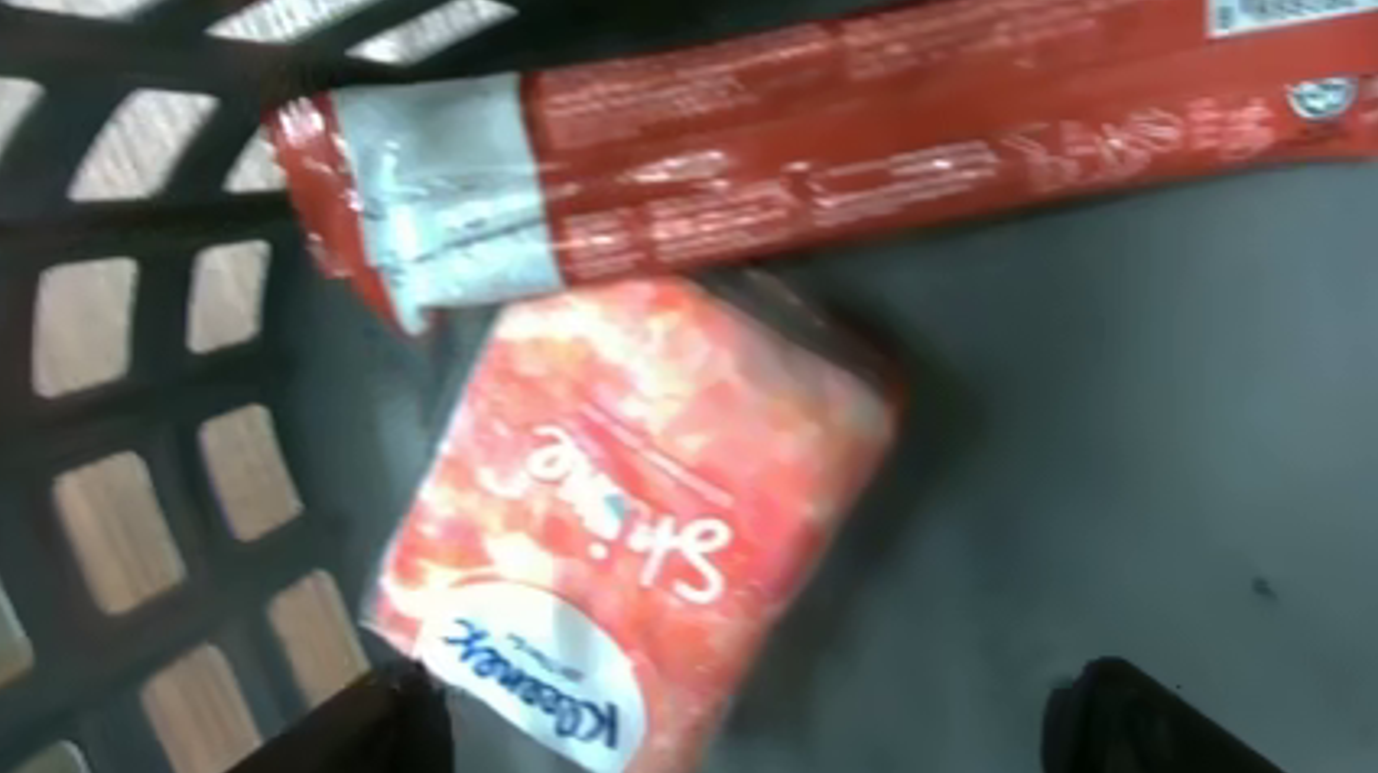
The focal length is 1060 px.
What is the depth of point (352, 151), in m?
0.133
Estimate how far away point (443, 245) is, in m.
0.133
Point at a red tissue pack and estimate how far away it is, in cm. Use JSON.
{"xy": [648, 518], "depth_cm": 14.3}
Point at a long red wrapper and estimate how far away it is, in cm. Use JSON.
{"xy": [924, 63], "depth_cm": 12.7}
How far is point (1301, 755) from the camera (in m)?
0.157
